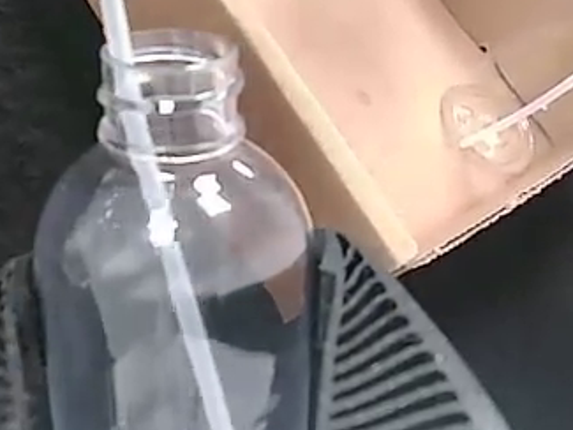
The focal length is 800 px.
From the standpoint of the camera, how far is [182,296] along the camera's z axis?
12.4cm

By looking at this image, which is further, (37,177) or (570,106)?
(570,106)

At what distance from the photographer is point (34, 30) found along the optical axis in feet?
0.688

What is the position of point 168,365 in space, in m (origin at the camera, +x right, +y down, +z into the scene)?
(-0.018, 0.023, 0.127)

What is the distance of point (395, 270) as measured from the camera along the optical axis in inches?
7.01

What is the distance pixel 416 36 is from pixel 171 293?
192 millimetres

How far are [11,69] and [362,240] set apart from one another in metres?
0.101

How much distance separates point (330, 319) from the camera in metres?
0.117

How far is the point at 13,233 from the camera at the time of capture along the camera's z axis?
0.616 ft

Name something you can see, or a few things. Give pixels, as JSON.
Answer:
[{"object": "uncapped clear bottle", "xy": [173, 303]}]

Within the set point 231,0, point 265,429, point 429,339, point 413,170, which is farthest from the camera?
point 413,170

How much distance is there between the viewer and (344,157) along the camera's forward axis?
6.96 inches

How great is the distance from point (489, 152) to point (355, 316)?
178mm

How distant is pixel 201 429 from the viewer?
13.1 centimetres

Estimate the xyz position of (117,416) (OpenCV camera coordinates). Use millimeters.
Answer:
(-27, 32, 129)

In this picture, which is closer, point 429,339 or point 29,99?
point 429,339

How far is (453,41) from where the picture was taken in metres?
0.295

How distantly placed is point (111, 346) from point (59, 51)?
11.3 cm
